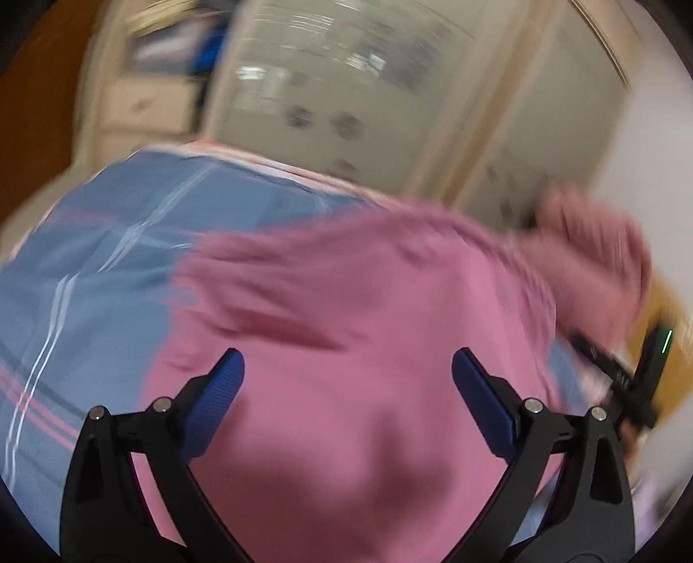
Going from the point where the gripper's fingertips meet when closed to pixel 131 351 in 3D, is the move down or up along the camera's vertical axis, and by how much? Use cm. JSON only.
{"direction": "down", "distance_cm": 3.3}

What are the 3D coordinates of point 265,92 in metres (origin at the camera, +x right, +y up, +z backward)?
(-0.251, 0.577, -0.660)

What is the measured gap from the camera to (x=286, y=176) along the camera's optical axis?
694mm

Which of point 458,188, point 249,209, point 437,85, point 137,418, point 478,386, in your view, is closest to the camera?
point 137,418

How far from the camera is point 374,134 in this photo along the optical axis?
0.80 m

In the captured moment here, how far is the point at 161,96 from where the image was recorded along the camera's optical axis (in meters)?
0.60

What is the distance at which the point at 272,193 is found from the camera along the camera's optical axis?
1.855 feet

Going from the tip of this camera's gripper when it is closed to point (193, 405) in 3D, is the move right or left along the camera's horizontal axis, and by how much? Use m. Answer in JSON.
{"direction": "left", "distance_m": 0.047}

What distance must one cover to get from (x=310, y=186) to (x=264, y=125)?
0.963ft

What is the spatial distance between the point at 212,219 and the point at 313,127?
1.774ft

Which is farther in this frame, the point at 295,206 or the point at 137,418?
the point at 295,206

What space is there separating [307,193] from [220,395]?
612 millimetres

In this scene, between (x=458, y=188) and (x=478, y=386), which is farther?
(x=458, y=188)

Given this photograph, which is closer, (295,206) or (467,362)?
(467,362)

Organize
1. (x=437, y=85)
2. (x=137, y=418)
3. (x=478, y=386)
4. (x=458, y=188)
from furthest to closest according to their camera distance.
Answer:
(x=458, y=188), (x=437, y=85), (x=478, y=386), (x=137, y=418)

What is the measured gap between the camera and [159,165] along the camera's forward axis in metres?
0.48

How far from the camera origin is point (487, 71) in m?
0.65

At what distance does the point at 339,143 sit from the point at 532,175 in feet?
2.87

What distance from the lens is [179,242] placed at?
0.32 metres

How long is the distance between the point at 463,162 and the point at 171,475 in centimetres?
111.2

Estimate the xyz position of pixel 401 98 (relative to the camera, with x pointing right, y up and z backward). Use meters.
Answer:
(0.183, 0.592, -0.721)

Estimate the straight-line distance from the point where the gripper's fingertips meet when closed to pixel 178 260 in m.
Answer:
0.26

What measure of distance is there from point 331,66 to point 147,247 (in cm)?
74.0

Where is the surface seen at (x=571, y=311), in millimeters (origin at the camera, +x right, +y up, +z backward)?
(701, -103, -610)

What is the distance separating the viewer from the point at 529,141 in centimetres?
82.3

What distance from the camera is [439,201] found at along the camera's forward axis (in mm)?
1008

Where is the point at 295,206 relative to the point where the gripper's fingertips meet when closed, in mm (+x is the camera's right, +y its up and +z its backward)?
(-108, 190, -424)
